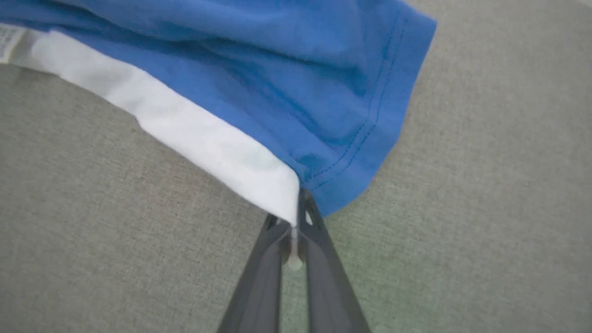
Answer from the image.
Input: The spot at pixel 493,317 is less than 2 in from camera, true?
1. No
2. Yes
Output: 1. No
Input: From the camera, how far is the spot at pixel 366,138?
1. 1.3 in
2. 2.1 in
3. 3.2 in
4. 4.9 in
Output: 4. 4.9 in
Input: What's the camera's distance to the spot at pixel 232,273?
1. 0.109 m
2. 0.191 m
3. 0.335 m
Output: 1. 0.109 m
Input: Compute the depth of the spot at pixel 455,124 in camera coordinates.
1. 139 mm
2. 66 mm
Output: 1. 139 mm
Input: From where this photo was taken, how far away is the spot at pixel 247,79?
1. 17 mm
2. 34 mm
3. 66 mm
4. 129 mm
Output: 4. 129 mm
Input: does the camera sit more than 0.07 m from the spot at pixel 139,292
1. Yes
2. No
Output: 1. Yes
